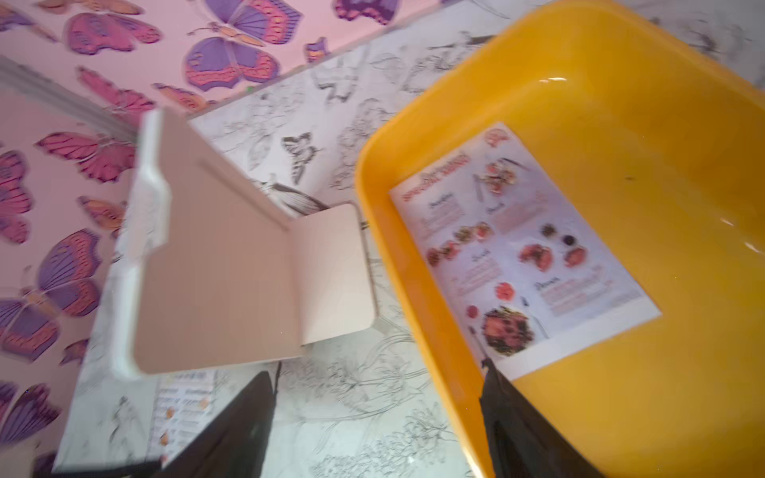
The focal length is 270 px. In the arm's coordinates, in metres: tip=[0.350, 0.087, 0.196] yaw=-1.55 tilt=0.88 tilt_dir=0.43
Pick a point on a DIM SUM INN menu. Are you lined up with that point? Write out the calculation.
DIM SUM INN menu: pixel (532, 281)
Spot straight below the gripper: (455, 356)
Gap right in the image ~ 0.067 m
Gap up in the image ~ 0.059 m
Image right, in the arm's axes = (cos(yaw), sin(yaw)) = (cos(-1.55), sin(-1.55)) = (0.021, -1.000)
Image up, in the arm's axes = (-sin(yaw), cos(yaw)) = (1.000, 0.021)
Move = gap right * image right + gap up * image up = 0.067 * (0.021, -1.000) + 0.059 * (1.000, 0.021) = (0.060, -0.066) m
Goal = tip + move = (0.350, 0.087) + (0.060, -0.066) = (0.410, 0.021) m
Distance to move = sqrt(0.060**2 + (-0.066)**2) = 0.089 m
Lined up (within 0.02 m)? 0.089 >= 0.02, so no
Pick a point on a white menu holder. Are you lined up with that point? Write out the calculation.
White menu holder: pixel (237, 283)
Spot straight below the gripper: (455, 356)
Gap right in the image ~ -0.155 m
Gap up in the image ~ 0.051 m
Image right, in the arm's axes = (cos(yaw), sin(yaw)) = (cos(-1.55), sin(-1.55)) = (0.021, -1.000)
Image up, in the arm's axes = (-sin(yaw), cos(yaw)) = (1.000, 0.021)
Move = gap right * image right + gap up * image up = -0.155 * (0.021, -1.000) + 0.051 * (1.000, 0.021) = (0.048, 0.156) m
Goal = tip + move = (0.350, 0.087) + (0.048, 0.156) = (0.398, 0.243) m
Distance to move = sqrt(0.048**2 + 0.156**2) = 0.163 m
Lined up (within 0.02 m)? 0.163 >= 0.02, so no
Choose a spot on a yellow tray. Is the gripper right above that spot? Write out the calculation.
Yellow tray: pixel (644, 133)
Spot straight below the gripper: (455, 356)
Gap right in the image ~ 0.168 m
Gap up in the image ~ 0.170 m
Image right, in the arm's axes = (cos(yaw), sin(yaw)) = (cos(-1.55), sin(-1.55)) = (0.021, -1.000)
Image up, in the arm's axes = (-sin(yaw), cos(yaw)) = (1.000, 0.021)
Move = gap right * image right + gap up * image up = 0.168 * (0.021, -1.000) + 0.170 * (1.000, 0.021) = (0.174, -0.164) m
Goal = tip + move = (0.350, 0.087) + (0.174, -0.164) = (0.524, -0.077) m
Distance to move = sqrt(0.174**2 + (-0.164)**2) = 0.239 m
Lined up (within 0.02 m)? 0.239 >= 0.02, so no
